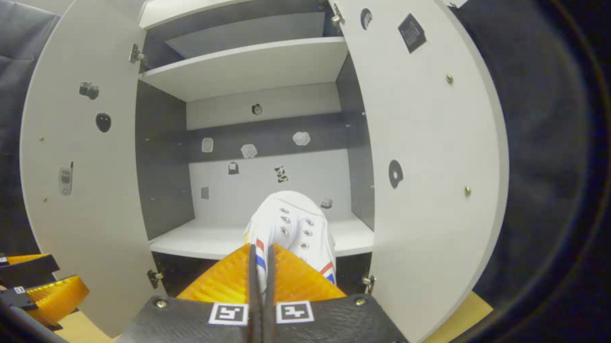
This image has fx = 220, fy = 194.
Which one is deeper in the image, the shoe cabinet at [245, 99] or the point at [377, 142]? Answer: the shoe cabinet at [245, 99]
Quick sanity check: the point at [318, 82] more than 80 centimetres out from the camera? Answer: no
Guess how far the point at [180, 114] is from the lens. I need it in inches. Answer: roughly 22.9 inches
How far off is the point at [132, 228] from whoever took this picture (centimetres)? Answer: roughly 32.6 centimetres
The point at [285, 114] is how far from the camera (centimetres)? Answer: roughly 64.2 centimetres
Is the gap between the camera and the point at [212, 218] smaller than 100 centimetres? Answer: yes
